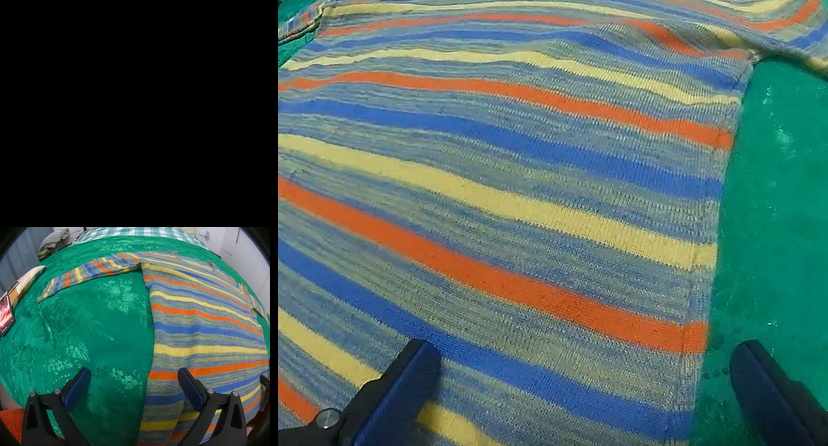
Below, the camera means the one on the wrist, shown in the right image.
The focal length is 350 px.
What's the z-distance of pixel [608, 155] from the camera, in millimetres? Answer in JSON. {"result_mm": 135}
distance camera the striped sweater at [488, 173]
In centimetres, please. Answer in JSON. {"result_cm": 13.8}
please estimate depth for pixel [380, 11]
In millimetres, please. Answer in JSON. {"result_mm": 253}
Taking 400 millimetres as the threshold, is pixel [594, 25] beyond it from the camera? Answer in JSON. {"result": false}
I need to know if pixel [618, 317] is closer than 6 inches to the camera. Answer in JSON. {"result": true}
